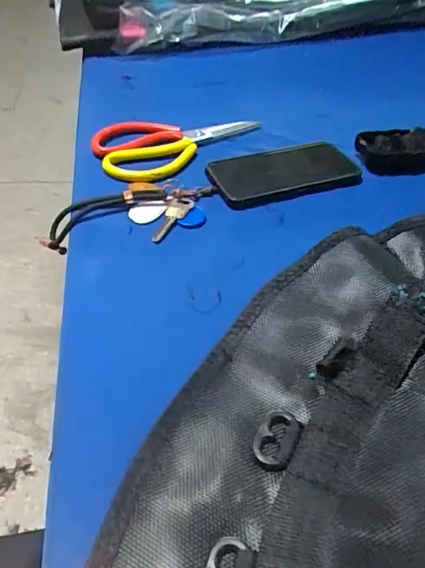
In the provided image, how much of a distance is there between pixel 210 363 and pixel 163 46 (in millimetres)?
608

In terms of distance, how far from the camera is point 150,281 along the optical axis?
0.470 metres

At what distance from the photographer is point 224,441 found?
0.293 meters

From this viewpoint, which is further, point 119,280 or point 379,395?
point 119,280

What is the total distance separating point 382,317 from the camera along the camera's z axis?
0.339m

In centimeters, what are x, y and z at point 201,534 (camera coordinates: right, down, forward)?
(-0.6, 14.3, 25.7)

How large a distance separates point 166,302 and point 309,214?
0.177 metres

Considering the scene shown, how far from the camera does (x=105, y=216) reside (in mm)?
452

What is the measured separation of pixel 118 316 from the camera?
1.627ft

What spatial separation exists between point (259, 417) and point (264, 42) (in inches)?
27.54

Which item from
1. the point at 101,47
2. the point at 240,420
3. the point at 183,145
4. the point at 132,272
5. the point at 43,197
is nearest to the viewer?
the point at 240,420

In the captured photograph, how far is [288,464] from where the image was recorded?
0.282 meters

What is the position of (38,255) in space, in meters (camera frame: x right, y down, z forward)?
(-0.543, -0.088, 1.425)

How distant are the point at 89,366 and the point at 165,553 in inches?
11.64

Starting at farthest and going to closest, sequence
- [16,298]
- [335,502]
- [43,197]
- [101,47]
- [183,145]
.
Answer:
[43,197], [16,298], [101,47], [183,145], [335,502]

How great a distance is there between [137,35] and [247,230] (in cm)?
45.1

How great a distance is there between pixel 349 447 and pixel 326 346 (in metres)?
0.073

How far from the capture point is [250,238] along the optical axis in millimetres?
457

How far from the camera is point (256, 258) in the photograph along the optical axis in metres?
0.456

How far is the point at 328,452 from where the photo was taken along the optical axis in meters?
0.290

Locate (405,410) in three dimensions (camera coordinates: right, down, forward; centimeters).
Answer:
(13.2, 8.6, 30.8)

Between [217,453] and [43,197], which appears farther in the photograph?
[43,197]
